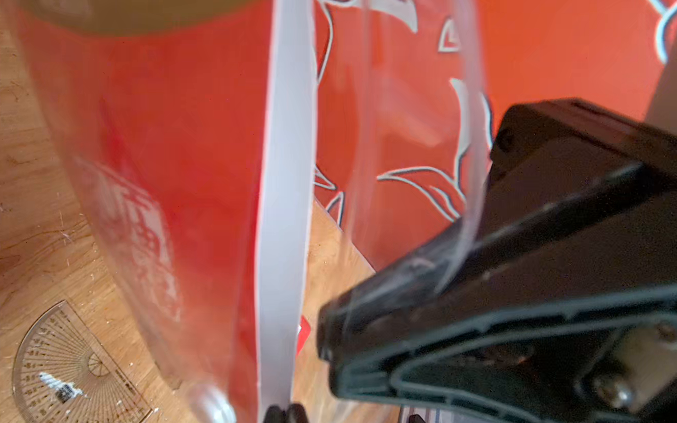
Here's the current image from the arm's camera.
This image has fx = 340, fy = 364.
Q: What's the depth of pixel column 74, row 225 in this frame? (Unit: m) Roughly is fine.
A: 0.25 m.
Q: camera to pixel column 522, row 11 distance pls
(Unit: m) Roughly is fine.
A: 0.44 m.
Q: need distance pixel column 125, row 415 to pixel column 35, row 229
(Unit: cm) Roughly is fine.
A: 15 cm.
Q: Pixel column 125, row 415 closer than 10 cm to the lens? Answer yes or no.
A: No.
